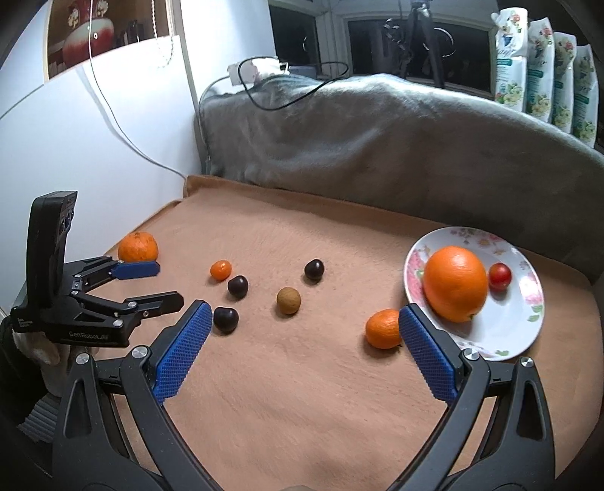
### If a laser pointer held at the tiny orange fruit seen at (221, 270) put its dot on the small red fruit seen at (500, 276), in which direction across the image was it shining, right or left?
right

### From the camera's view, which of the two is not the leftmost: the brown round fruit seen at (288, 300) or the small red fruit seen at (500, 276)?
the small red fruit

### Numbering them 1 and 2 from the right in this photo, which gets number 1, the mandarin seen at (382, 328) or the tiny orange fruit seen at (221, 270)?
the mandarin

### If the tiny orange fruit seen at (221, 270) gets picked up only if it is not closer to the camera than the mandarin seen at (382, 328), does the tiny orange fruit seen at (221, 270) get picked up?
yes

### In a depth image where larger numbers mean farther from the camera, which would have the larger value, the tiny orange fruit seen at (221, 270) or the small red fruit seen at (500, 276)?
the tiny orange fruit

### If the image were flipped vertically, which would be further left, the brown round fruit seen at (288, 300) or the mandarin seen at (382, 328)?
the brown round fruit

